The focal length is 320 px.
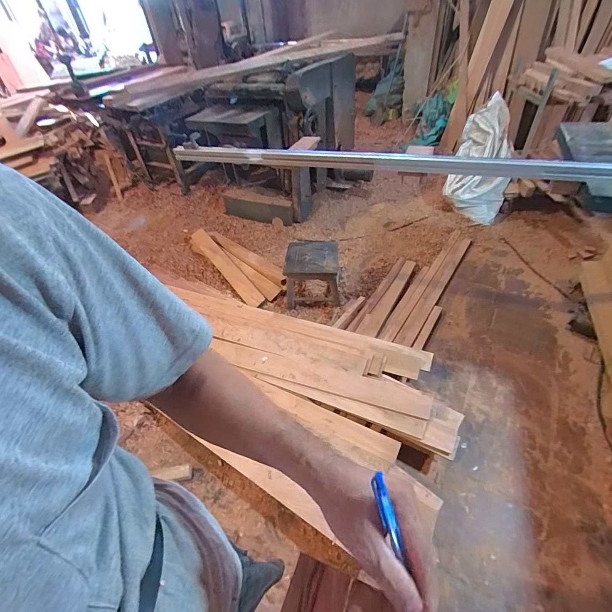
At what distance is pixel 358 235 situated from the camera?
7.686 feet

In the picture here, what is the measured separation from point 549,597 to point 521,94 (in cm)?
271.3

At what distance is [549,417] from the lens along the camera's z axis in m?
1.302

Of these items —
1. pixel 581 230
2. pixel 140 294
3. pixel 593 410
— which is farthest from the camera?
pixel 581 230

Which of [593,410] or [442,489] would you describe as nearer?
[442,489]

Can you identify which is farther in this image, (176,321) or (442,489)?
(442,489)

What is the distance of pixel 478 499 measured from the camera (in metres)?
1.116

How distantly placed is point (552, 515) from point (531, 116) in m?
2.330

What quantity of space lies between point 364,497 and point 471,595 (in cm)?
104.7

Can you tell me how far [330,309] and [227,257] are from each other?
830 mm

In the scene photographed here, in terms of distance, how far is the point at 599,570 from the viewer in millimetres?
957

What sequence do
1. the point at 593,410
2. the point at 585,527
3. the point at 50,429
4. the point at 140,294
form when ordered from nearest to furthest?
1. the point at 50,429
2. the point at 140,294
3. the point at 585,527
4. the point at 593,410

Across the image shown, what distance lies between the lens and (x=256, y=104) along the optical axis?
1917 mm

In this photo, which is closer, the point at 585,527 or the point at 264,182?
the point at 585,527

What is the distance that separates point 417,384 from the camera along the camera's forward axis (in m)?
1.457

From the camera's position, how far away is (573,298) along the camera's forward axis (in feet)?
5.667

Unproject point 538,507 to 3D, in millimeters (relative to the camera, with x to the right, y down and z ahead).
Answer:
(784, 681, 1084)

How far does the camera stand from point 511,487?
1.135 metres

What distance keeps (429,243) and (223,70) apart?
1.565 meters

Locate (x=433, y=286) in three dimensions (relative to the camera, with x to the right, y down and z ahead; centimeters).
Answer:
(75.3, -11.6, 190.1)

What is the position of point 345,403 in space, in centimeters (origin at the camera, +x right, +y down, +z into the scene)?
(16.0, 39.1, 129.1)

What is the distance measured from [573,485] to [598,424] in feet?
0.950

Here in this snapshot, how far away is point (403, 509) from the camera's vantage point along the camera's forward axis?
0.938 ft
